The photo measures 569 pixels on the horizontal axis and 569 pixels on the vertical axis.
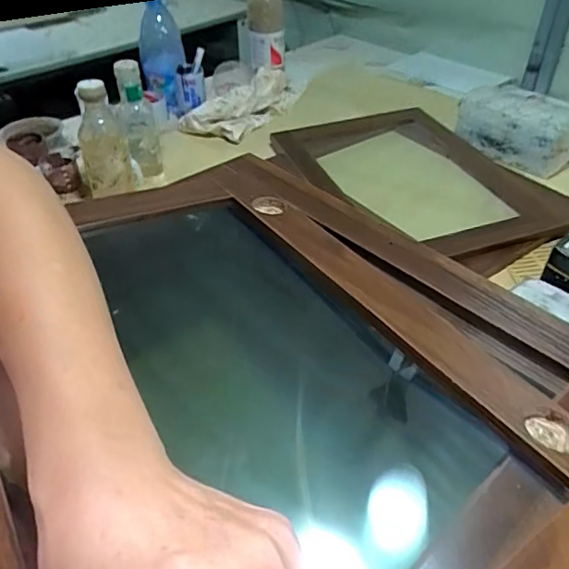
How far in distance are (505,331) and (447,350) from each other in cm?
7.4

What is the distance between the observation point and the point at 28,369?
0.215m

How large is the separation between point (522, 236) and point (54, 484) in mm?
755

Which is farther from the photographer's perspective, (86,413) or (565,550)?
(565,550)

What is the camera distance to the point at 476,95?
0.945 meters

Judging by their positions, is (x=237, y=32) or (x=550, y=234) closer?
(x=550, y=234)

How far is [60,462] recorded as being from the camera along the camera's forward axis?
18.9 cm

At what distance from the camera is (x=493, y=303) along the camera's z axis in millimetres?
423

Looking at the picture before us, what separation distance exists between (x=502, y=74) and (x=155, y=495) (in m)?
1.371

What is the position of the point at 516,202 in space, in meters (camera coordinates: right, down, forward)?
(0.448, -0.158, 0.991)

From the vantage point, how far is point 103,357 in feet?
0.755

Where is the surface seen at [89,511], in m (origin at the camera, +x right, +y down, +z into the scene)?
(-0.064, 0.075, 0.169)

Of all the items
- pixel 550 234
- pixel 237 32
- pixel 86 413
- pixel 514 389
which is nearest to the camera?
pixel 86 413

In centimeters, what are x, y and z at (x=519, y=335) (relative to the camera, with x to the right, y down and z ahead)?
(18.5, 4.0, 40.4)

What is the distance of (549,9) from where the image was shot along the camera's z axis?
3.662 feet

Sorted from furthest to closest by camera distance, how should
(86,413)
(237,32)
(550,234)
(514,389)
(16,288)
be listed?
(237,32) → (550,234) → (514,389) → (16,288) → (86,413)

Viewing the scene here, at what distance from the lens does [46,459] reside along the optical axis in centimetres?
19.2

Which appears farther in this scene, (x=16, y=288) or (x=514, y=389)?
(x=514, y=389)

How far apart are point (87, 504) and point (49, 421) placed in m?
0.043

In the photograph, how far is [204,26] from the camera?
5.471 feet

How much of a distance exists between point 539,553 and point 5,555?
0.244 m

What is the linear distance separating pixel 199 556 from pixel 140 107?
0.887 m

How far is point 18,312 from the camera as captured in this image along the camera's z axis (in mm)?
233
